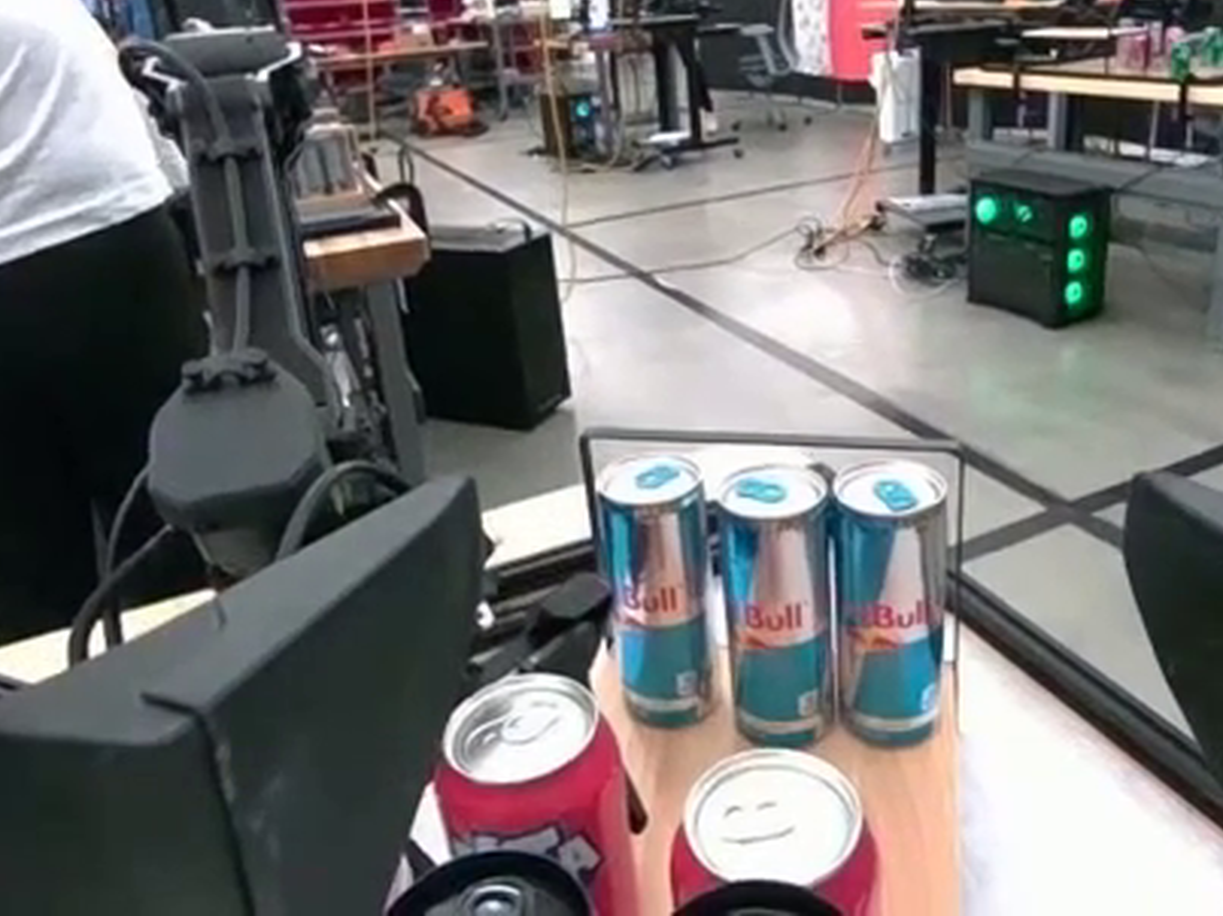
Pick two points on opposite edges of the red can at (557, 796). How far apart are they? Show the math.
Physical size ≈ 6.7 cm
Edges: (440, 809), (627, 789)
Apparent size = sqrt((627 - 440)^2 + (809 - 789)^2) = 188 px
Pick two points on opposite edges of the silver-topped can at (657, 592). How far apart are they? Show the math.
Physical size ≈ 14.3 cm
Edges: (647, 455), (668, 727)
Apparent size = sqrt((668 - 647)^2 + (727 - 455)^2) = 273 px
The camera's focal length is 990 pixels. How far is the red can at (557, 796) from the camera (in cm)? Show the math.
Distance = focal length * physical size / apparent size = 990 * 6.7 / 188 = 35.3 cm
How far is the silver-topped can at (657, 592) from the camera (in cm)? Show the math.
Distance = focal length * physical size / apparent size = 990 * 14.3 / 273 = 51.9 cm
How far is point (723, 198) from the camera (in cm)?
503.6
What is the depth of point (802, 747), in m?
0.494
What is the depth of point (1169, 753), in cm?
51.6
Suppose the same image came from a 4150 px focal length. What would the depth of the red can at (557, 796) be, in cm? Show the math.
Distance = focal length * physical size / apparent size = 4150 * 6.7 / 188 = 147.9 cm
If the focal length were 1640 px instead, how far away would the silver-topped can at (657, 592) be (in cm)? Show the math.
Distance = focal length * physical size / apparent size = 1640 * 14.3 / 273 = 85.9 cm
